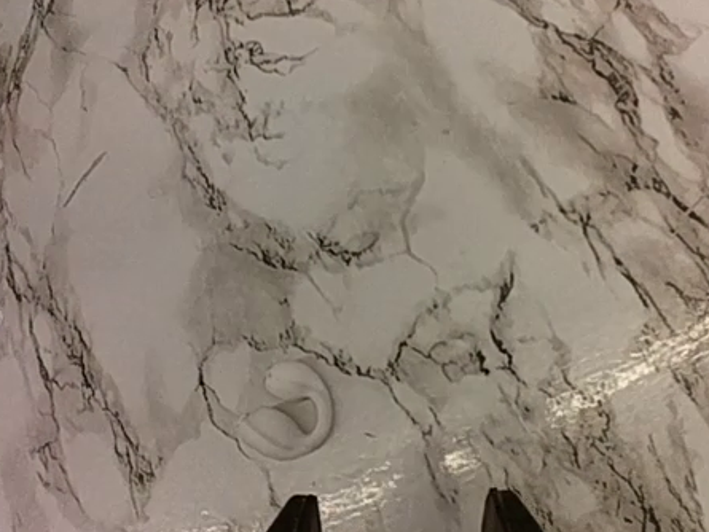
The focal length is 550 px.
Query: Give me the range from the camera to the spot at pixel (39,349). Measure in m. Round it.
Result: 0.19 m
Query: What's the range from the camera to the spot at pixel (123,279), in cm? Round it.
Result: 19 cm
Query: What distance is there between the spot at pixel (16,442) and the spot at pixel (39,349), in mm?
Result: 39 mm
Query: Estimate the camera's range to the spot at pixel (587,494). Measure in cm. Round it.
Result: 13 cm
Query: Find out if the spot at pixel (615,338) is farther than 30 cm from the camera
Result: no
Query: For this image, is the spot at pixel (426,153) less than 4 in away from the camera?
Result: no
